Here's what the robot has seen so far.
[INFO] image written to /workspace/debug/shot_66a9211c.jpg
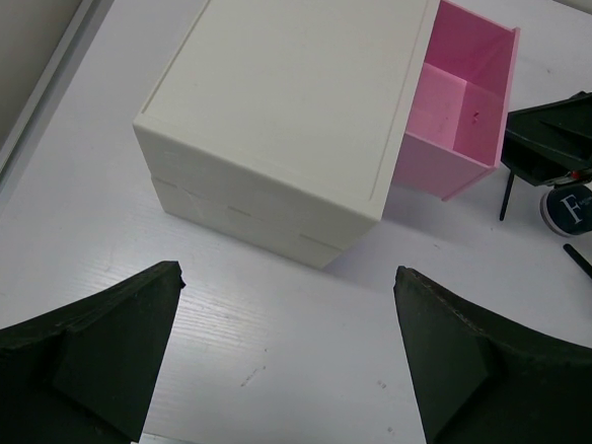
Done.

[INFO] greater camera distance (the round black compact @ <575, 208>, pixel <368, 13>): The round black compact @ <575, 208>
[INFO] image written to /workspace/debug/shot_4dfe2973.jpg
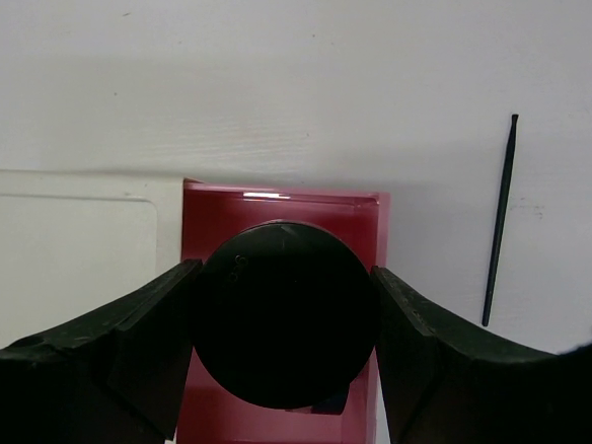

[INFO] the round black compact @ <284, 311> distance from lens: 13 centimetres
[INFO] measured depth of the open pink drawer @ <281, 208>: 30 centimetres
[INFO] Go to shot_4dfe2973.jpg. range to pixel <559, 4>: 30 centimetres
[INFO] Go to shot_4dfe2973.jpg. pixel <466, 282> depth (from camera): 31 centimetres
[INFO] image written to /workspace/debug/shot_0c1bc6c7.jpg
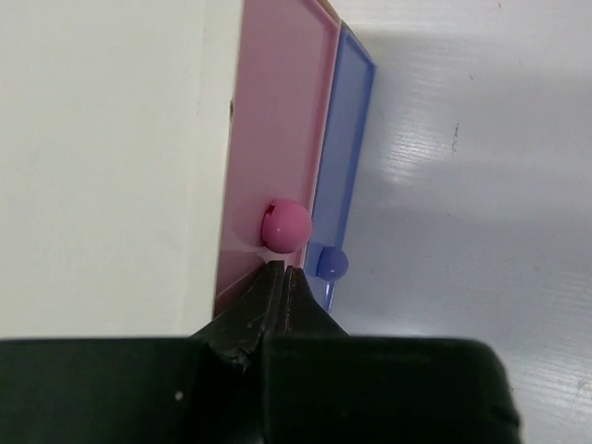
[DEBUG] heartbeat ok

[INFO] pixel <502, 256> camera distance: 23 centimetres
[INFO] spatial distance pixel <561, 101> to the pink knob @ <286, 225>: 17 centimetres
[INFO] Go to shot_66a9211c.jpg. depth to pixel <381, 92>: 29 centimetres
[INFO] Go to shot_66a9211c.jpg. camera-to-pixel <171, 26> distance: 47 centimetres
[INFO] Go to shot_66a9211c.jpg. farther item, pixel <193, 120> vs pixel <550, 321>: Pixel <550, 321>
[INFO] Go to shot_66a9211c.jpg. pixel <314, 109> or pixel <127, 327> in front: Pixel <127, 327>
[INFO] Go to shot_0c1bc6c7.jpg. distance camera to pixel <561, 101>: 20 centimetres
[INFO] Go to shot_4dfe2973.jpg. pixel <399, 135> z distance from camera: 31 centimetres
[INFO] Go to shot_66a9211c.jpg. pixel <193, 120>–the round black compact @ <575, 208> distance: 45 centimetres
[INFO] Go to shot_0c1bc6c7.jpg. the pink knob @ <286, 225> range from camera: 13 centimetres
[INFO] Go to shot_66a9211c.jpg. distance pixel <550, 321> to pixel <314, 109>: 37 centimetres
